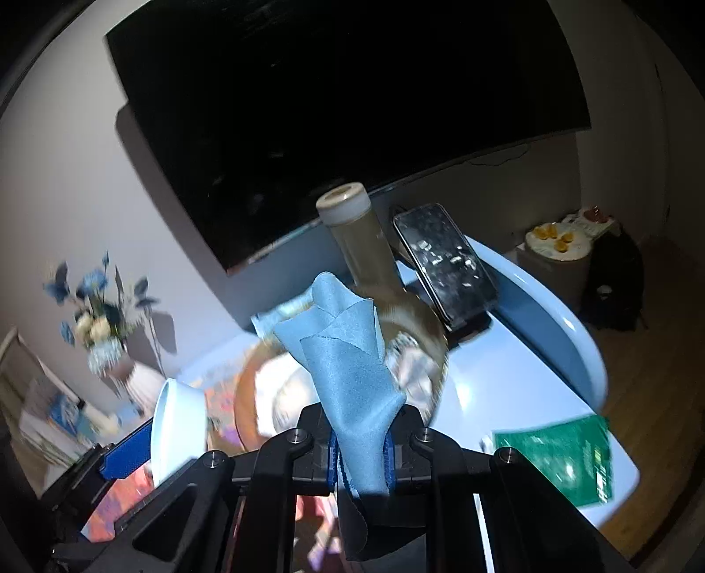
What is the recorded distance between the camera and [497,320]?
33.3 centimetres

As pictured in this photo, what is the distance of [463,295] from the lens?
0.305 meters

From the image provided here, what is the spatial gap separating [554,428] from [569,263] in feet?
1.829

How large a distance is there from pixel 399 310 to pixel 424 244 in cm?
10.2

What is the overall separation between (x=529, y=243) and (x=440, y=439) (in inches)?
30.18

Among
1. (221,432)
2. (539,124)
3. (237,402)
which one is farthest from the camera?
(539,124)

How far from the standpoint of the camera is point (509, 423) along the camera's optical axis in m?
0.224

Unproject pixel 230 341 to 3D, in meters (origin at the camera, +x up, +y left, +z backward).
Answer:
(-0.119, 0.278, -0.566)

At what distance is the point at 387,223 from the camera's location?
1.821ft

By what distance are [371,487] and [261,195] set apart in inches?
15.00

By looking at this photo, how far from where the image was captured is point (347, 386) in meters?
0.091

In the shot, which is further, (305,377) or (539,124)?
(539,124)

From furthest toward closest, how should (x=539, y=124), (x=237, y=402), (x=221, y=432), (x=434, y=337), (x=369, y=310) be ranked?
(x=539, y=124) → (x=221, y=432) → (x=237, y=402) → (x=434, y=337) → (x=369, y=310)

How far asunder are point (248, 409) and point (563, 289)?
0.798 meters

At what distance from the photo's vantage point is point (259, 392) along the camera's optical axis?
32.4cm

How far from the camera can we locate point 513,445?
190 mm

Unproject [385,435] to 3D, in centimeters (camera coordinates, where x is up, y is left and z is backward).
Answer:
(-4.9, -1.1, -8.1)

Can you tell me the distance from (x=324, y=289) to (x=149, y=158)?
1.572 feet

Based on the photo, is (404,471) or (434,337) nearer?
(404,471)

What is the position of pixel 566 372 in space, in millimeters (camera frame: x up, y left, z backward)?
(-89, -239, -223)

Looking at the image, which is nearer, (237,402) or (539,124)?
(237,402)

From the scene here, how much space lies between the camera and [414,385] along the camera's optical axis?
0.792 feet

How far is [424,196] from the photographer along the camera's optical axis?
54.3 centimetres
